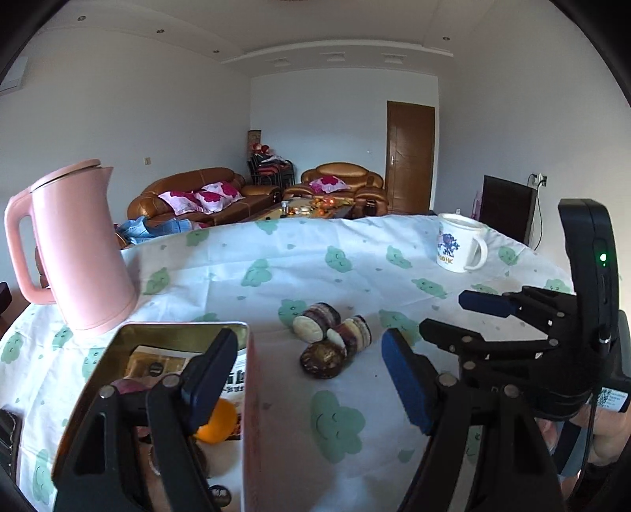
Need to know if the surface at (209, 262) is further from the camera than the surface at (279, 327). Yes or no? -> yes
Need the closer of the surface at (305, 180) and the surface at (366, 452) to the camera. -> the surface at (366, 452)
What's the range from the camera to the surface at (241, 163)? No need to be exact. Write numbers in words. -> four thousand twenty-four millimetres
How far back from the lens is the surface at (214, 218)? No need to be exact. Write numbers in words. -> two thousand two hundred eighty-three millimetres
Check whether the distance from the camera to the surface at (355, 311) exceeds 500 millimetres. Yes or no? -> no
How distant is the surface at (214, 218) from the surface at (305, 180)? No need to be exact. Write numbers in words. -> two thousand sixty-three millimetres
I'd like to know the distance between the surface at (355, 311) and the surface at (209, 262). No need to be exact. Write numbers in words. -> two hundred fifty-three millimetres
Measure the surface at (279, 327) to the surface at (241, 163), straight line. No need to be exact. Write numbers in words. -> four thousand four hundred twenty-one millimetres
